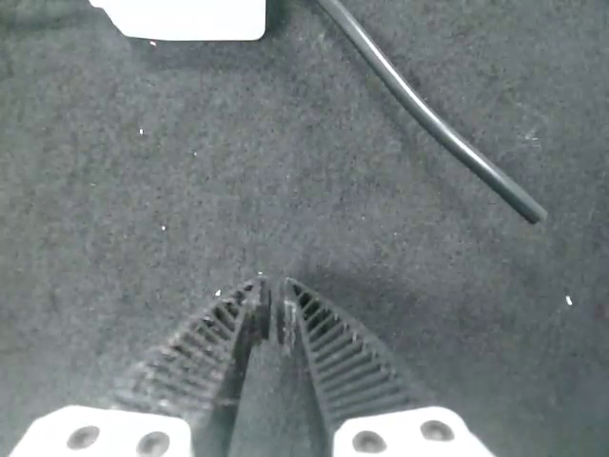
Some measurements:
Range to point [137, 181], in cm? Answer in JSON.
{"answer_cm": 14.1}

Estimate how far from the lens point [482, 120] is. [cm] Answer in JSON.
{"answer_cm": 13.7}

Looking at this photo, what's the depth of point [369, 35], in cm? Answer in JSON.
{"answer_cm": 13.9}

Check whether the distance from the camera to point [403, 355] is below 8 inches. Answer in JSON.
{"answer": true}

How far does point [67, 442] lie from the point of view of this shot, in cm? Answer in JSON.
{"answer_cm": 6.9}

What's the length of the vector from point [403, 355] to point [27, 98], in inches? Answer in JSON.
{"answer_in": 5.8}

